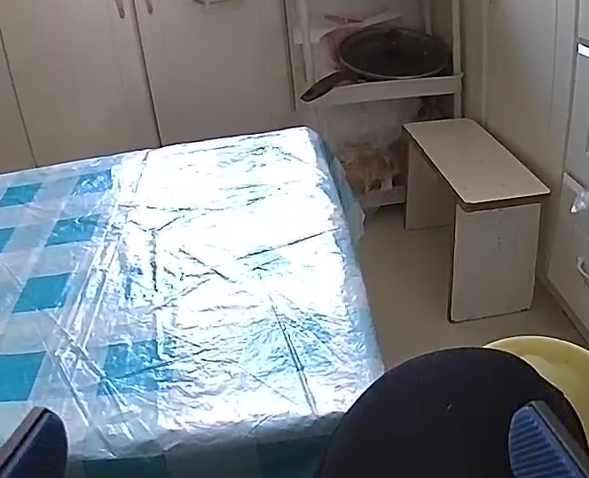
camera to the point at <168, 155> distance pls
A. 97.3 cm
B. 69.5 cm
B
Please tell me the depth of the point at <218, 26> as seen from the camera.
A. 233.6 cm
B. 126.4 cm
B
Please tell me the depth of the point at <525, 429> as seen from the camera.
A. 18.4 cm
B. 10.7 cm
B
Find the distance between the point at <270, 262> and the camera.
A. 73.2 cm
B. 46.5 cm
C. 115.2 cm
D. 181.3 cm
B
